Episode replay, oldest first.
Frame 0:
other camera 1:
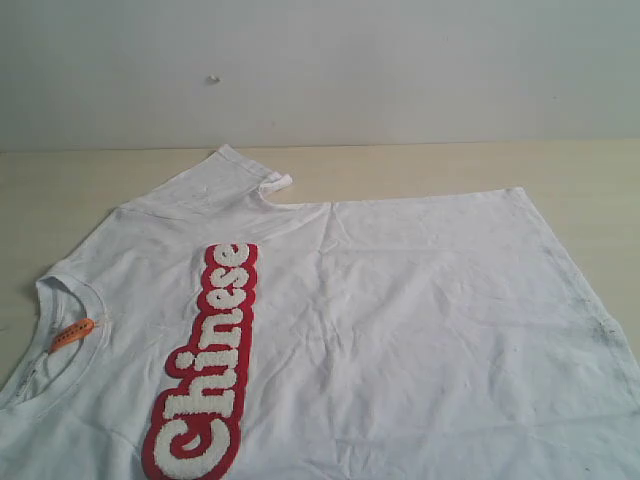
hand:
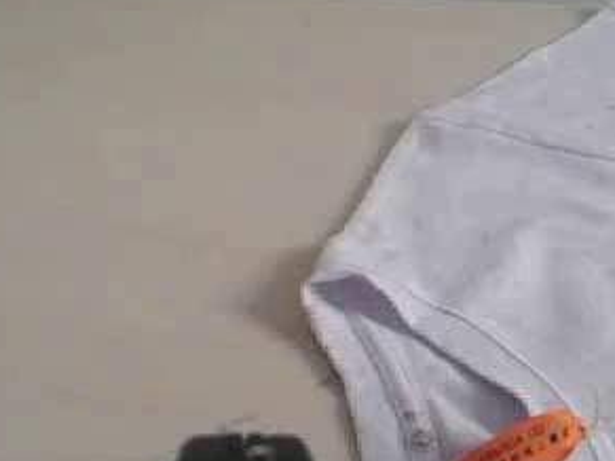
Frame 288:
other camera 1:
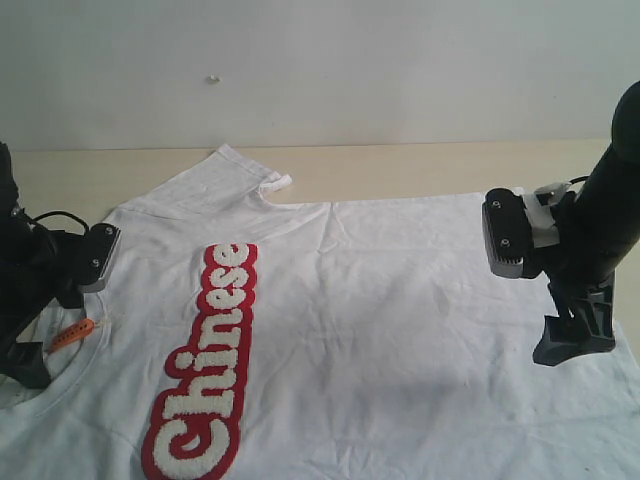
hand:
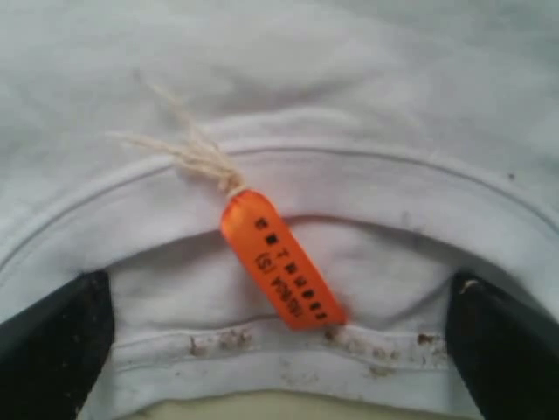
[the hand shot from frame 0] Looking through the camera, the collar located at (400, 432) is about 0.360 m away.
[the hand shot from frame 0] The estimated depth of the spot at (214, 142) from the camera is 0.522 m.
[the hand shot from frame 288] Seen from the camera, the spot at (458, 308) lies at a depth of 0.113 m.
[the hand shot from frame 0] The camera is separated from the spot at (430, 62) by 0.601 m.
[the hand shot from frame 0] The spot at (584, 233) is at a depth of 0.463 m.
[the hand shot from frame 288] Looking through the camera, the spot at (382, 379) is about 0.130 m away.
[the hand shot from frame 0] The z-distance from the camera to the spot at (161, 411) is 0.367 m.
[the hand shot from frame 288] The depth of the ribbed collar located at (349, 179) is 0.107 m.
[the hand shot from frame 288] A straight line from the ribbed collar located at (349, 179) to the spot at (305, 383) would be 0.067 m long.
